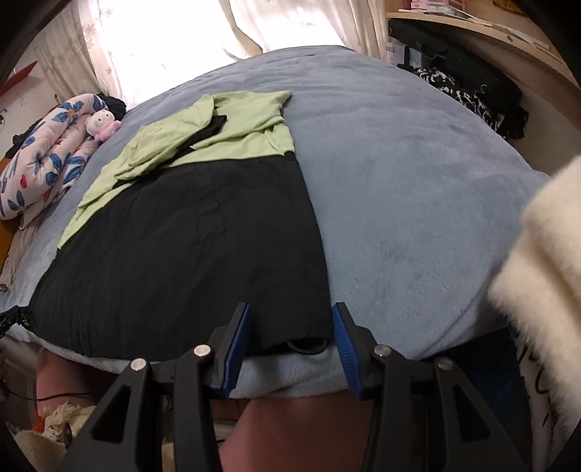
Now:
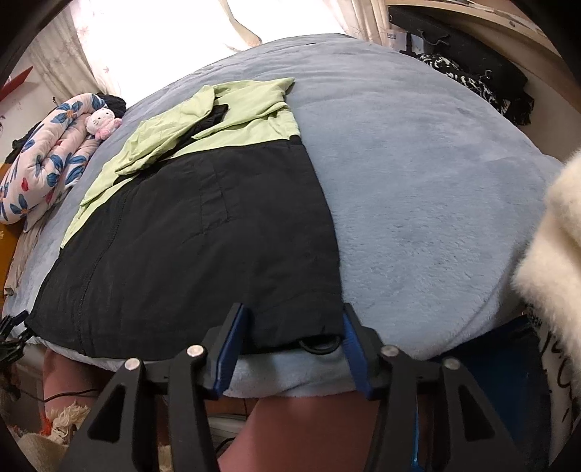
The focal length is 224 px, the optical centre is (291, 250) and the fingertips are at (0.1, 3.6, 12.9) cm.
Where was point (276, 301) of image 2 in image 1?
[268, 308]
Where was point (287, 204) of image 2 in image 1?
[280, 218]
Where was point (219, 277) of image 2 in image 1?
[216, 285]
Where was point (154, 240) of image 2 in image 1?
[154, 247]
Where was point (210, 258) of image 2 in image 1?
[207, 267]
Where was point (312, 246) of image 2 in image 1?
[302, 259]
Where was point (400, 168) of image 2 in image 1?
[388, 186]
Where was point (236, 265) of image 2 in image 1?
[232, 275]
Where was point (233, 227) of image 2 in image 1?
[229, 238]
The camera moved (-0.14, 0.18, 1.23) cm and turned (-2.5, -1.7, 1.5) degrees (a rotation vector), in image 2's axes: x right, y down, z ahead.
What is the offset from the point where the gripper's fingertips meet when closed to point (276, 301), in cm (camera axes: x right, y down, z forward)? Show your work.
Same point in image 1: (268, 308)
Lens distortion: small
With the camera's turn undone = (268, 308) rotated by (2.5, 1.7, -1.5) degrees = (276, 298)
Disparity in y = 298 - 301 = -3 px, too small to triangulate
Depth ≈ 12.1 cm
Right of the camera = (x - centre x) × depth / focal length = (276 - 291) × 12.1 / 224 = -0.8 cm
Down from the camera = (y - centre y) × depth / focal length = (301 - 250) × 12.1 / 224 = 2.8 cm
Offset = (right, down, depth) - fingertips = (-0.8, 2.8, 12.1) - (0.1, 3.6, 12.9) = (-0.9, -0.8, -0.8) cm
Is that point where the fingertips would close? maybe
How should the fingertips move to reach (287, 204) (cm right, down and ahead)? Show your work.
Same point in image 1: (280, 218)
Lens distortion: small
With the camera's turn undone = (280, 218) rotated by (2.5, 1.7, -1.5) degrees = (286, 208)
Disparity in y = 208 - 204 = 4 px, too small to triangulate
Depth ≈ 17.1 cm
Right of the camera = (x - centre x) × depth / focal length = (287 - 291) × 17.1 / 224 = -0.3 cm
Down from the camera = (y - centre y) × depth / focal length = (204 - 250) × 17.1 / 224 = -3.5 cm
Offset = (right, down, depth) - fingertips = (-0.3, -3.5, 17.1) - (0.1, 3.6, 12.9) = (-0.4, -7.1, 4.2) cm
Is that point where the fingertips would close? no
